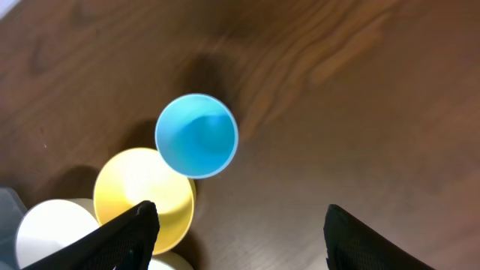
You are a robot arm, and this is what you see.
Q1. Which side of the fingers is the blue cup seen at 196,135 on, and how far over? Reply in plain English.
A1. I'd say 5.1 cm left.

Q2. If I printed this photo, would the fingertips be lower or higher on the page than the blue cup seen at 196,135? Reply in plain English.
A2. In the photo, the fingertips appear lower than the blue cup seen at 196,135.

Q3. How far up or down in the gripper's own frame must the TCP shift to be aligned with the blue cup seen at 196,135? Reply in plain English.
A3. Move 5.4 cm down.

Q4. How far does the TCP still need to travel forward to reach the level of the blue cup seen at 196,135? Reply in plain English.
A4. That'd be 19.8 cm.

